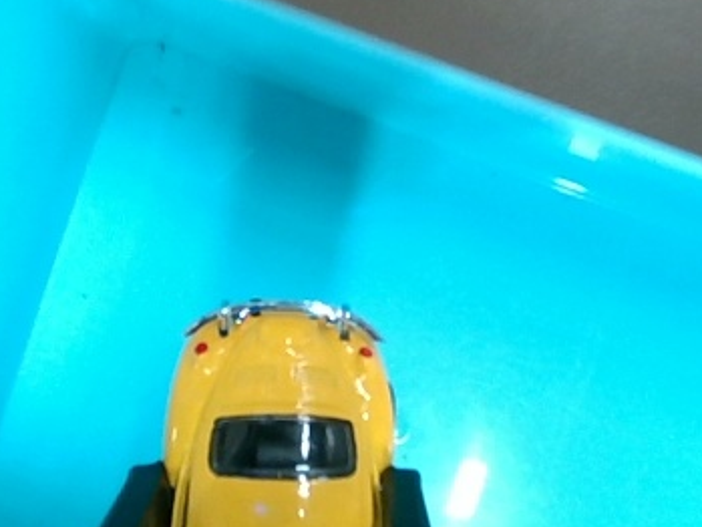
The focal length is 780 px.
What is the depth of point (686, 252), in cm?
29.0
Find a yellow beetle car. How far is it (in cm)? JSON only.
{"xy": [278, 429], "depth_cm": 13.9}
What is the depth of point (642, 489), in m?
0.296
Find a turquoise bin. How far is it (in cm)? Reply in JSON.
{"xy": [690, 373], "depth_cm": 29.2}
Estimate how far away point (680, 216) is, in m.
0.273
